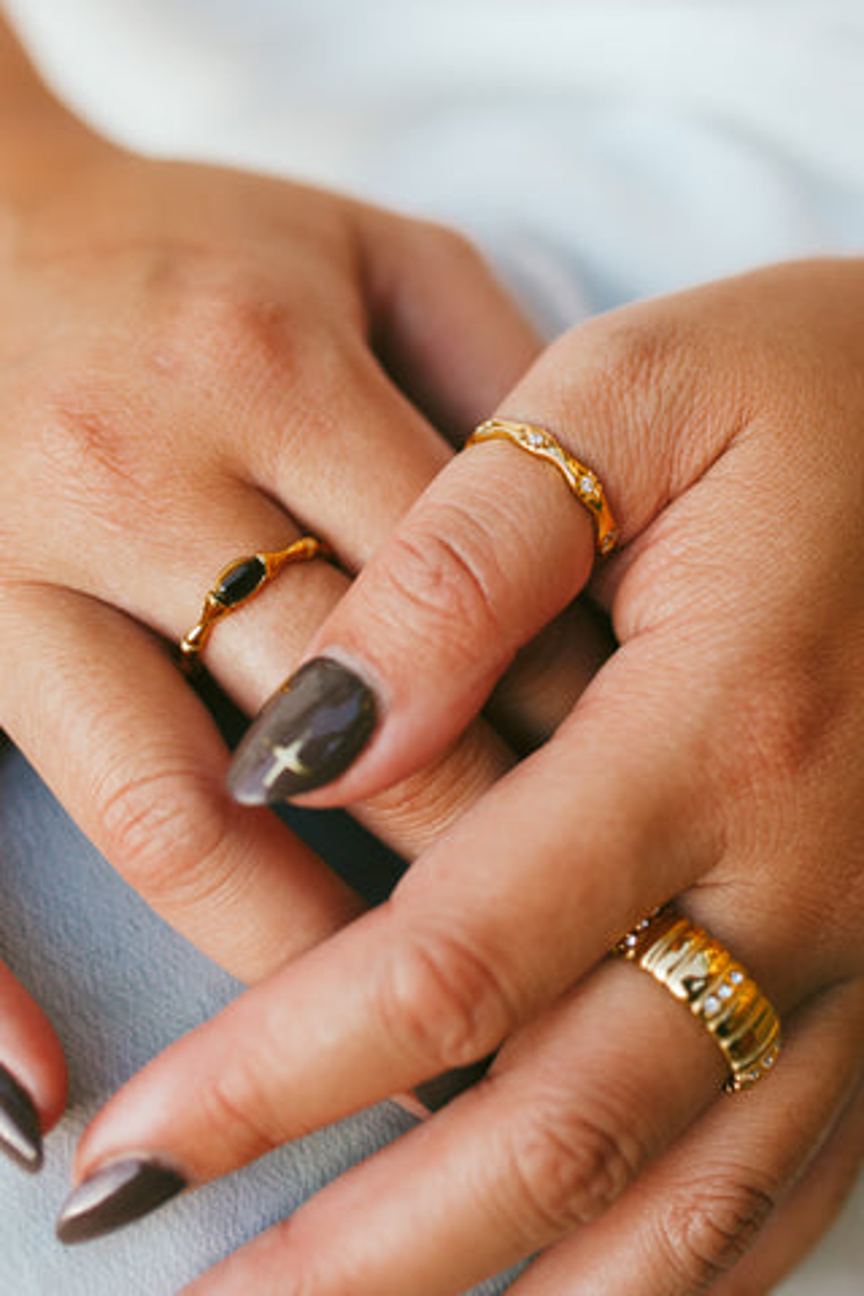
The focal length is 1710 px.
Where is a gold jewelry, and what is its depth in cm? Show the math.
Location: (708, 992)
Edge pixels: (646, 919), (773, 1065)
Apparent size = √((773 − 646)² + (1065 − 919)²) = 194 px
Physical size ≈ 2.0 cm
Distance from the camera = focal length × physical size ÷ apparent size = 1710 × 2.0 ÷ 194 = 17.6 cm
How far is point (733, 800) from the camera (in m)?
0.179
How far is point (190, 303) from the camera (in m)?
0.211
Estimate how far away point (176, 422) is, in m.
0.200
